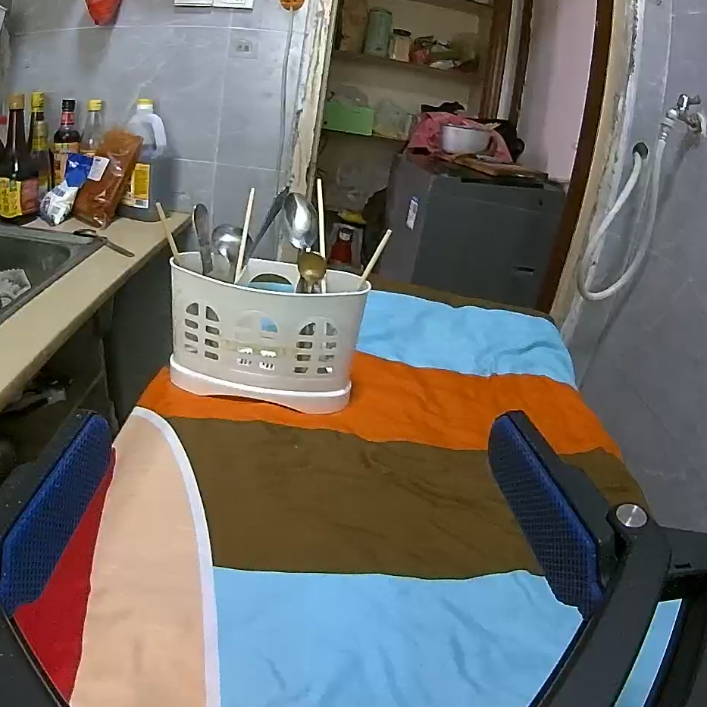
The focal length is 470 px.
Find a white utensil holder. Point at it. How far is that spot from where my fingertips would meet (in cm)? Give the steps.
Where the fingertips would meet: pixel (294, 405), depth ≈ 13.1 cm
White utensil holder: pixel (244, 342), depth ≈ 42.0 cm
Forward = object depth − fingertip depth = 42.0 − 13.1 = 28.9 cm
Right of the fingertips ≈ -4.6 cm
Down from the fingertips ≈ 1.8 cm
Straight-line distance = √(forward² + right² + down²) = √(28.9² + (-4.6)² + 1.8²) = 29.3 cm
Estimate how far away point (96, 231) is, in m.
0.849
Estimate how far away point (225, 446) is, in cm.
38.2
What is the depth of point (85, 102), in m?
0.930
